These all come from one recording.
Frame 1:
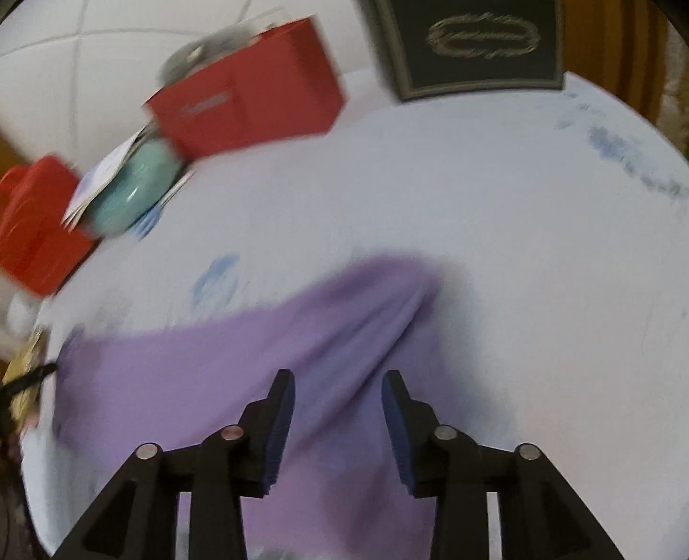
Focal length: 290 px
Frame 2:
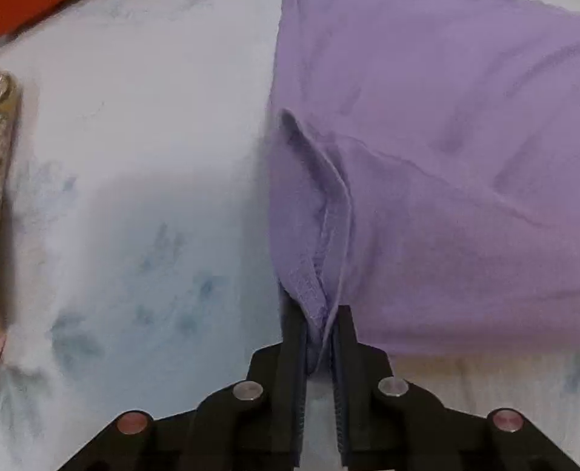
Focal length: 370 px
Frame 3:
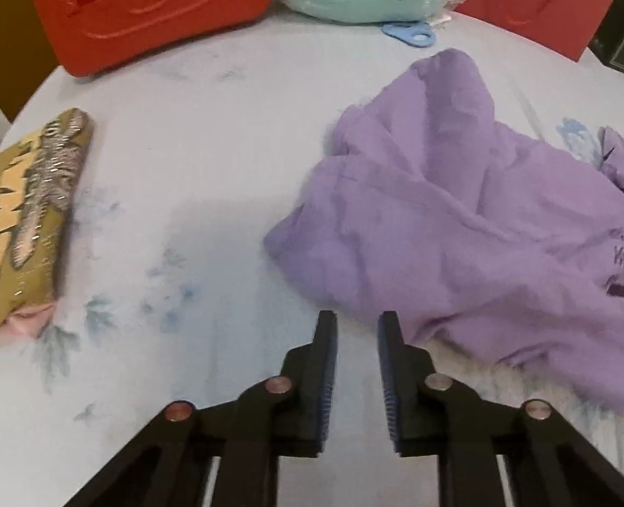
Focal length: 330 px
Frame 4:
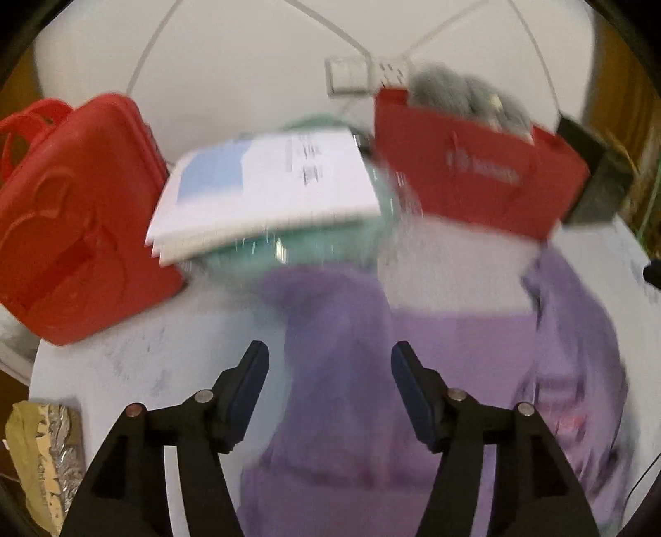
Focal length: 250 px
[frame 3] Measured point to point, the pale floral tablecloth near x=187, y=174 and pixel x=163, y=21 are 216mm apart.
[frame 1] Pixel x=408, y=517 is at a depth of 123mm.
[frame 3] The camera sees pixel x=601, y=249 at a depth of 179mm.
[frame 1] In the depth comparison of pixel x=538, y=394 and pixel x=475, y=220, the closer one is pixel x=538, y=394.
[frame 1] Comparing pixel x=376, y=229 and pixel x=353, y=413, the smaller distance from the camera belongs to pixel x=353, y=413.
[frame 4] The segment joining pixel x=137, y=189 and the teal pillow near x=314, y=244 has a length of 167mm.
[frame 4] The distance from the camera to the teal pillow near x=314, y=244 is 198mm.
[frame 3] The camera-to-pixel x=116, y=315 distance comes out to 205mm.
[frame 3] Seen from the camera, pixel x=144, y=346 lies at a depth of 197mm.
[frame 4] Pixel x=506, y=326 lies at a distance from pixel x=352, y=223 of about 184mm.
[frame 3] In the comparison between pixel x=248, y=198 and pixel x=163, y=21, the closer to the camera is pixel x=248, y=198.
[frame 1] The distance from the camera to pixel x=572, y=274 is 165mm.
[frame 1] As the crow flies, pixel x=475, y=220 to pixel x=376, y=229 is 81mm.
